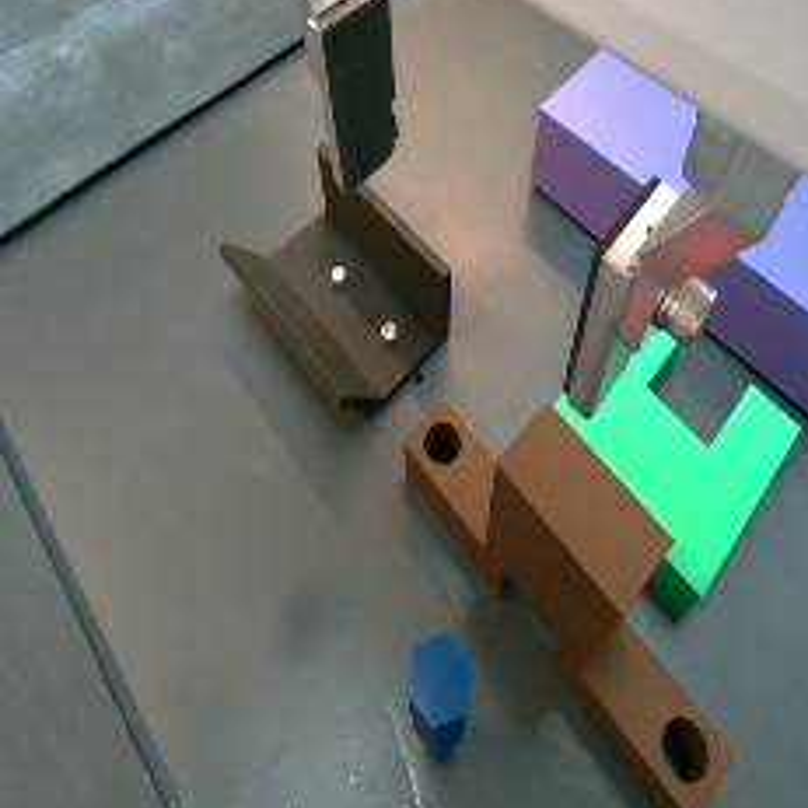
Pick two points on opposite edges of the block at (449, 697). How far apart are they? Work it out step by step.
True span ~ 2.2 cm
Opposite edges: (409, 693), (472, 700)
Span in the image = sqrt((472 - 409)**2 + (700 - 693)**2) = 63 px
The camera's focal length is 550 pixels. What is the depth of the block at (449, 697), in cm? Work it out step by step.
Distance from the camera = focal length * true span / span in the image = 550 * 2.2 / 63 = 19.2 cm
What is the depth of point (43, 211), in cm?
40.1
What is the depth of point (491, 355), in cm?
34.9
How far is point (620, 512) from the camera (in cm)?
19.7
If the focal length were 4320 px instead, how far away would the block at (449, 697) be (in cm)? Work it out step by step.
Distance from the camera = focal length * true span / span in the image = 4320 * 2.2 / 63 = 150.9 cm
